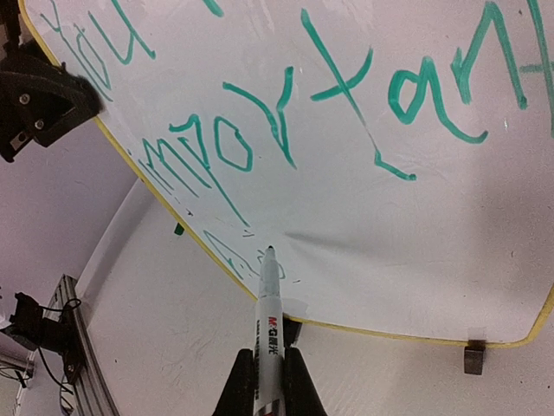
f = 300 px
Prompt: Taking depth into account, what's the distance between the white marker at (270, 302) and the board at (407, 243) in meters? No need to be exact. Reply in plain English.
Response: Straight-line distance, the white marker at (270, 302) to the board at (407, 243): 0.06 m.

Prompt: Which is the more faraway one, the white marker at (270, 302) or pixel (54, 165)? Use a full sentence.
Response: Of the two, the white marker at (270, 302) and pixel (54, 165), the farther is pixel (54, 165).

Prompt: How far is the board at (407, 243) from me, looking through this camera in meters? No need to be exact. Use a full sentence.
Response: Along the camera's viewing axis, the board at (407, 243) is 0.11 m out.

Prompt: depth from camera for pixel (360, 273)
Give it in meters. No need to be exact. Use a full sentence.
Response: Relative to the camera, pixel (360, 273) sits at a depth of 0.14 m.

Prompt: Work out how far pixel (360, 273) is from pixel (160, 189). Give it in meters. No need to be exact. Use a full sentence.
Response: The Euclidean distance from pixel (360, 273) to pixel (160, 189) measures 0.12 m.

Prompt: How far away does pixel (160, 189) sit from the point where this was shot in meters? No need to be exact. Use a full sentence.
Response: The range from the camera to pixel (160, 189) is 0.17 m.

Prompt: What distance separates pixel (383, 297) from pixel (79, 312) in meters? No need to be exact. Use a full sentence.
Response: The straight-line distance between pixel (383, 297) and pixel (79, 312) is 0.62 m.

